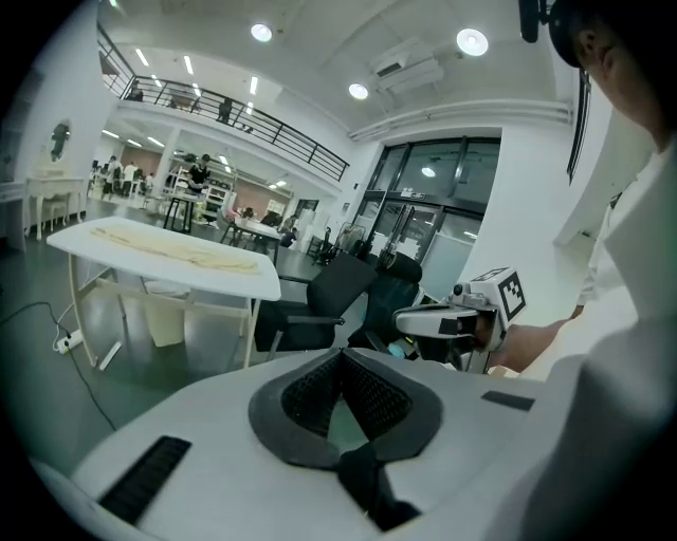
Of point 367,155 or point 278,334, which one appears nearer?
point 278,334

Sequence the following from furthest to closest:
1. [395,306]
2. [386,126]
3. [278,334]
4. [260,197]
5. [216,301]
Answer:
[260,197] > [386,126] > [216,301] > [395,306] > [278,334]

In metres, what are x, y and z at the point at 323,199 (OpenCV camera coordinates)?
(-0.683, -2.883, 6.273)

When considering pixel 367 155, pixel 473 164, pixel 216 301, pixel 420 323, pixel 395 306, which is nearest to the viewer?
pixel 420 323

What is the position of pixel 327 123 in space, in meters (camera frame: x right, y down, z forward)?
(-0.429, -5.091, 4.417)

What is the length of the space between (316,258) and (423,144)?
186.18 inches

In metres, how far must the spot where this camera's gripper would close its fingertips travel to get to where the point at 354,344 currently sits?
1.026

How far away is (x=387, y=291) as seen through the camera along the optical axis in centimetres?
107.8

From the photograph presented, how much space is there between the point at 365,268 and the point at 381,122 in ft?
17.013

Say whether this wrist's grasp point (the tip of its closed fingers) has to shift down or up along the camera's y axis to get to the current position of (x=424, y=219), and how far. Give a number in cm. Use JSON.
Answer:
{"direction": "up", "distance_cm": 115.5}

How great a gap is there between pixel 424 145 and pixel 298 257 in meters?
4.994

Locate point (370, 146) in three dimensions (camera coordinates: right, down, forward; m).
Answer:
(1.055, -4.179, 4.611)

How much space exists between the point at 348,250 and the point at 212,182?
14.821 ft

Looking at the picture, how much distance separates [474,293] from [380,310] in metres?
0.906

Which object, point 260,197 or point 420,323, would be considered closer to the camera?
point 420,323

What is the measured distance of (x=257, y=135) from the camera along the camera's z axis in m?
3.555

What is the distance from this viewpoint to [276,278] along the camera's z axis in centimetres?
83.1

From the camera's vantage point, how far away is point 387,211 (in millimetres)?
4045

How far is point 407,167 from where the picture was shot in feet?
12.769

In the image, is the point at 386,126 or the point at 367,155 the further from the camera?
the point at 367,155

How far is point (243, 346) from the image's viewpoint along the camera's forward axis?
1.094 m

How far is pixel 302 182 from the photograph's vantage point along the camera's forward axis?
525.3 cm

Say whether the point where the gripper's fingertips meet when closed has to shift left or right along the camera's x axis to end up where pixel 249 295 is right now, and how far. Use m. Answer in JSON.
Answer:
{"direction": "left", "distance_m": 0.367}

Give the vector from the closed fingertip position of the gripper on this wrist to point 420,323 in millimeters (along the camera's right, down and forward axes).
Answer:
(88, 12, 63)

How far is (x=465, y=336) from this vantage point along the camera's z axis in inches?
6.62

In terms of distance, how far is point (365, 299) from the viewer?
370.3cm

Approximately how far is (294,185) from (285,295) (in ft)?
17.657
